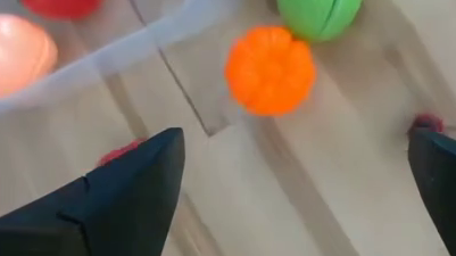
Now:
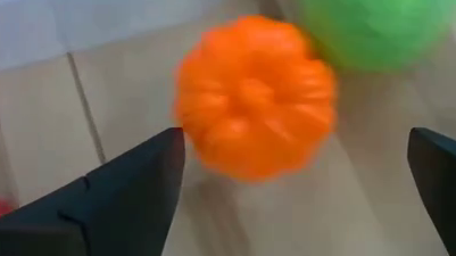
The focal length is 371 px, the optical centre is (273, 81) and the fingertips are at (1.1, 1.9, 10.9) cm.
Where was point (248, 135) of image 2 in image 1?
[273, 93]
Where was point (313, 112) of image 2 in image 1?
[304, 70]
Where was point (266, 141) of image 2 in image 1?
[283, 93]
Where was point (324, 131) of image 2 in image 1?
[312, 78]
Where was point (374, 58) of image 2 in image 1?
[328, 33]
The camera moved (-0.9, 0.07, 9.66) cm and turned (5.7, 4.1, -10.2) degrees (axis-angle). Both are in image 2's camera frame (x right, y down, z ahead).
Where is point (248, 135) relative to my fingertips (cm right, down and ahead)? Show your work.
In image 1: (273, 93)
Lens distortion: small
With the camera's turn undone = (273, 93) rotated by (-5.7, -4.1, 10.2) degrees = (241, 128)
Shift in x = 241 - 248 = -7 px, too small to triangulate
Depth by eye ≈ 10.4 cm
Right of the camera = (x - centre x) · depth / focal length = (248 - 273) · 10.4 / 371 = -0.7 cm
Down from the camera = (y - centre y) · depth / focal length = (135 - 81) · 10.4 / 371 = 1.5 cm
Offset = (right, down, depth) - fingertips = (-0.7, 1.5, 10.4) - (1.1, 1.9, 10.9) = (-1.8, -0.4, -0.5) cm
Between the fingers? yes
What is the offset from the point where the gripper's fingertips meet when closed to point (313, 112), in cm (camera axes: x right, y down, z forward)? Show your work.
In image 1: (304, 70)
Lens distortion: small
With the camera's turn undone = (304, 70) rotated by (-5.7, -4.1, 10.2) degrees = (276, 110)
Shift in x = 276 - 313 = -37 px
Pixels from centre = 276 - 273 = 3 px
Depth = (focal length · move right - pixels from centre · move ahead) / shift = (371 · (-0.9) - 3 · 9.66) / (-37) = (-333.9 - 28.98) / (-37) = -362.88 / (-37) = 9.8 cm
Right of the camera = (x - centre x) · depth / focal length = (313 - 273) · 9.8 / 371 = 1.1 cm
Down from the camera = (y - centre y) · depth / focal length = (112 - 81) · 9.8 / 371 = 0.8 cm
Offset = (right, down, depth) - fingertips = (1.1, 0.8, 9.8) - (1.1, 1.9, 10.9) = (0.0, -1.1, -1.1) cm
Between the fingers? maybe
